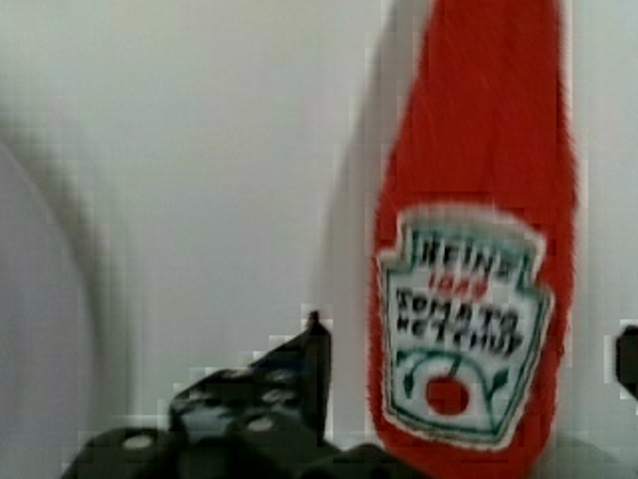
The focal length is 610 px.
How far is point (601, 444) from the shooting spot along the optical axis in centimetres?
18.3

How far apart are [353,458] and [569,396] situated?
0.405 ft

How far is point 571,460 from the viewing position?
18.4 cm

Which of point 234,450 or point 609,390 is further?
point 609,390

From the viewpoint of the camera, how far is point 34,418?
0.202 meters

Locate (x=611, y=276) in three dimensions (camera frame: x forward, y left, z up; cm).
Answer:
(18.1, -8.7, -1.1)

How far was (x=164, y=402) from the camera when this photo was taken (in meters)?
0.199

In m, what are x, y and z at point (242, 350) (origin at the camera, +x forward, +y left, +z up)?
(0.194, 0.024, -0.035)

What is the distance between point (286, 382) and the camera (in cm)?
12.4

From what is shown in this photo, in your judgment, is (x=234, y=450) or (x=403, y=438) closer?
(x=234, y=450)

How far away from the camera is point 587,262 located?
0.182 meters

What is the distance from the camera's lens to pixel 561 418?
18.5 cm

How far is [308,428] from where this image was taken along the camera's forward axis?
0.102 m

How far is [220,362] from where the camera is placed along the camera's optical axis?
19.5cm

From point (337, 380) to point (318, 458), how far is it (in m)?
0.102

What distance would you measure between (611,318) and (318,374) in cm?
10.3

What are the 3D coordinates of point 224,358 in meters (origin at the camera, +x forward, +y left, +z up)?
(0.195, 0.030, -0.037)

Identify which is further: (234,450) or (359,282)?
(359,282)

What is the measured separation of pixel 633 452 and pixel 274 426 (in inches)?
5.25

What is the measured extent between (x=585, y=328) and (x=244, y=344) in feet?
0.342

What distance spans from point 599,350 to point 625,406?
0.060 ft
